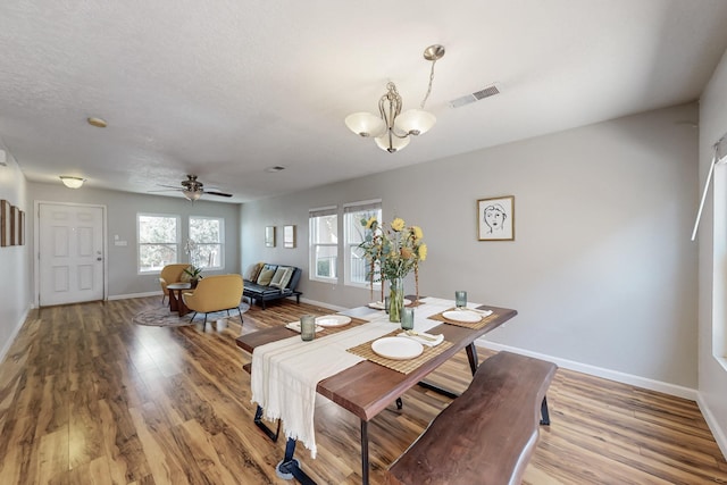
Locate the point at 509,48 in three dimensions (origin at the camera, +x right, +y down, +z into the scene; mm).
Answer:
(840, -1118, 1663)

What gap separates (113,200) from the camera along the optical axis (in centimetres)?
618

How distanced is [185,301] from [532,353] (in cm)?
469

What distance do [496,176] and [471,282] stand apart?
1.28 m

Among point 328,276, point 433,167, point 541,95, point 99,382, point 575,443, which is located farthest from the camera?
point 328,276

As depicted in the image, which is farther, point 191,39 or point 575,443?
point 575,443

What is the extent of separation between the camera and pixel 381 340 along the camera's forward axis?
5.19 ft

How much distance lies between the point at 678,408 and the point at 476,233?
215 centimetres

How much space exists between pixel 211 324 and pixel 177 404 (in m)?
2.34

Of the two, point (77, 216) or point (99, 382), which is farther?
point (77, 216)

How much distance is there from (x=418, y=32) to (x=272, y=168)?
10.5 feet

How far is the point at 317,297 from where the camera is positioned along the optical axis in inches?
223

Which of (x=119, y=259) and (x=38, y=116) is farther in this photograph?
(x=119, y=259)

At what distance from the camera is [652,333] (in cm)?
246

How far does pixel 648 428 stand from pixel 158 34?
3.89 metres

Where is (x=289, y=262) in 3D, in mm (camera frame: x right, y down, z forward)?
(-1631, 448, 6336)

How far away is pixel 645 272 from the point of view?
248 cm

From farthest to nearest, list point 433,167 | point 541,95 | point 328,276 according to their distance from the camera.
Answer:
point 328,276
point 433,167
point 541,95

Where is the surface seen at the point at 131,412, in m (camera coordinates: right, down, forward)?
(-1.75, 1.28, 2.18)

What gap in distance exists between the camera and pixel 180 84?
2.01 meters

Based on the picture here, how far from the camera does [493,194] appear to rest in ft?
11.0

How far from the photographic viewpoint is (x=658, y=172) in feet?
7.93

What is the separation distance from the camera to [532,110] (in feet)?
8.04
